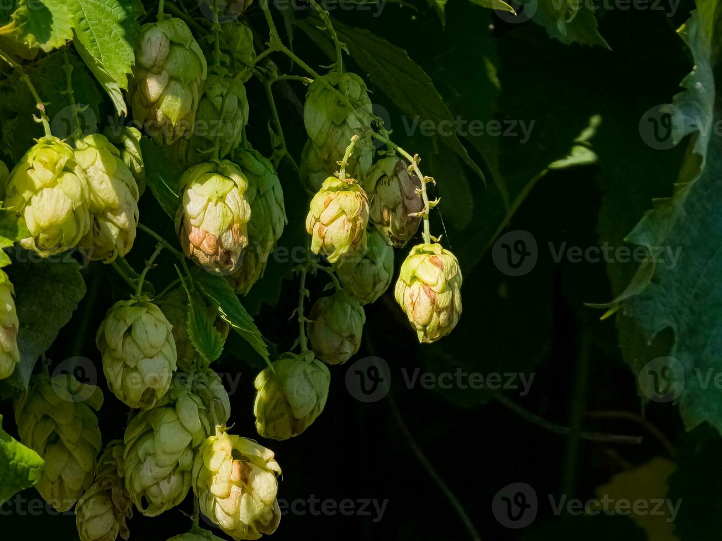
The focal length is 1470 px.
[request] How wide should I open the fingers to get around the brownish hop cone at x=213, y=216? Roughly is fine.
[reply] 0.02 meters.
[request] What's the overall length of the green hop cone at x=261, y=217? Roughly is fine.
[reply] 0.04 meters.
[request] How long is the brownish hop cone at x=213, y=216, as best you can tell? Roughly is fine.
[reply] 0.03 meters.
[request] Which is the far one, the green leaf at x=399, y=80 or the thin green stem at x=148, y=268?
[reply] The green leaf.
